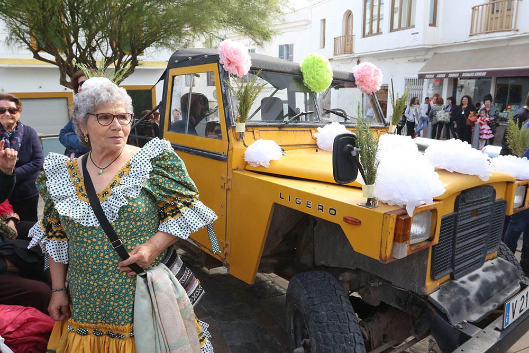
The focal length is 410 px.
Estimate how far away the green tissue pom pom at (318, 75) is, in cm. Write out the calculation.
Endpoints: (316, 53), (316, 93)
True size ≈ 34.4 cm
Size in the image = 93 - 53 = 40 px
Distance from the camera = focal length × true size / size in the image = 410 × 34.4 / 40 = 352.6 cm
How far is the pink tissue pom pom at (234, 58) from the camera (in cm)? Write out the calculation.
Endpoints: (235, 41), (235, 76)
True size ≈ 27.1 cm
Size in the image = 76 - 41 = 35 px
Distance from the camera = focal length × true size / size in the image = 410 × 27.1 / 35 = 317.5 cm
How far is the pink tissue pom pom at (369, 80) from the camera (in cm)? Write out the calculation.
Endpoints: (368, 62), (368, 94)
True size ≈ 31.1 cm
Size in the image = 94 - 62 = 32 px
Distance from the camera = focal length × true size / size in the image = 410 × 31.1 / 32 = 398.5 cm
